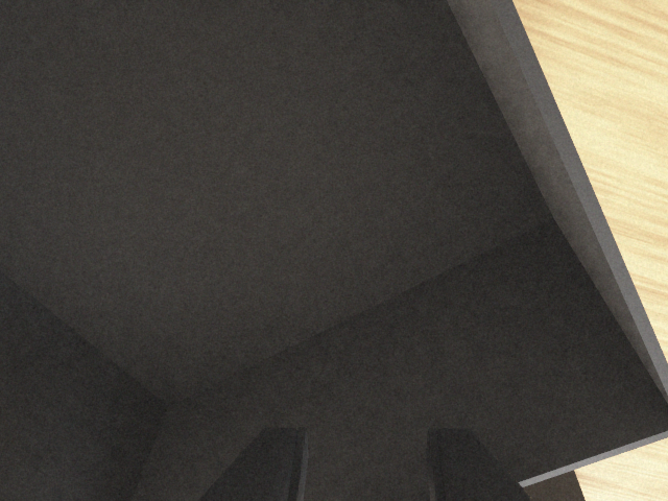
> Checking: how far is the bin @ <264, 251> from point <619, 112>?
The distance is about 4.3 inches.
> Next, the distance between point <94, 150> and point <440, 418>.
Looks like 4.6 inches.
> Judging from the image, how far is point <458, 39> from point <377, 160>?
Roughly 1.5 inches in a straight line.
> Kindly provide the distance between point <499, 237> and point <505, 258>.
~0.3 inches
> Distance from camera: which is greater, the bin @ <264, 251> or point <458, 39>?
The more distant is the bin @ <264, 251>.
